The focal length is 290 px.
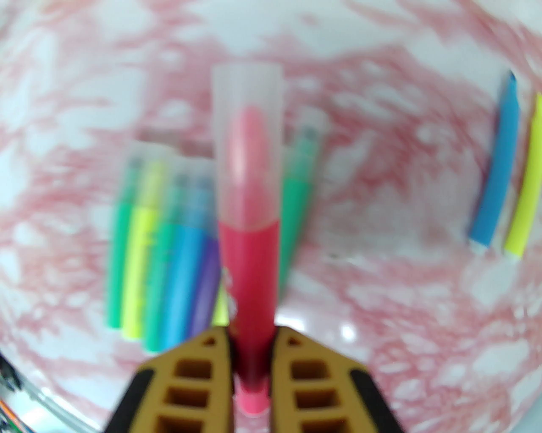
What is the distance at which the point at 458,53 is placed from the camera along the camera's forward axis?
115 millimetres

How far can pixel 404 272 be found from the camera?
0.137 metres

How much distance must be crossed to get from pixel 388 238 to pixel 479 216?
0.195ft

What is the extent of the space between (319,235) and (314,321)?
51 mm

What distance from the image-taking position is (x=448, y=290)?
0.132 metres

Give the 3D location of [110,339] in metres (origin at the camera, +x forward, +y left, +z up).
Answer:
(0.182, 0.113, -0.107)

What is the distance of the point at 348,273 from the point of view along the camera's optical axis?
14.3cm

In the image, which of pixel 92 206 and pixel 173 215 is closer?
pixel 173 215

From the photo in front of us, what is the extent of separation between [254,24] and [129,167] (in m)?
0.112

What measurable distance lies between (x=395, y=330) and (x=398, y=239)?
5.8 centimetres

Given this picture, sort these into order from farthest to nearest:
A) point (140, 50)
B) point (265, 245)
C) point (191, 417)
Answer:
point (140, 50)
point (265, 245)
point (191, 417)

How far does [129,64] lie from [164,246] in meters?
0.120

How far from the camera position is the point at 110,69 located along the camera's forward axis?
0.158 m

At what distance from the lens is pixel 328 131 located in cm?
13.8

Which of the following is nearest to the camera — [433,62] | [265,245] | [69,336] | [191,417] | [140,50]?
[191,417]

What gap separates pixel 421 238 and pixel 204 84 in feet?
0.484

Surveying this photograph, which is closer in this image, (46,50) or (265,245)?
(265,245)

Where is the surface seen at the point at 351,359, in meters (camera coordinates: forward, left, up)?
(0.064, -0.026, -0.042)

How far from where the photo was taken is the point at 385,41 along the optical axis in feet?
0.410

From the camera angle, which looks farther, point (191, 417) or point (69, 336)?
point (69, 336)

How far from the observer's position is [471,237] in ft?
0.396

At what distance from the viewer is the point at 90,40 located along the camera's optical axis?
0.525 ft

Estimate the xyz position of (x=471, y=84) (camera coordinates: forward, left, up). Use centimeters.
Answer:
(11.6, -13.2, 7.3)
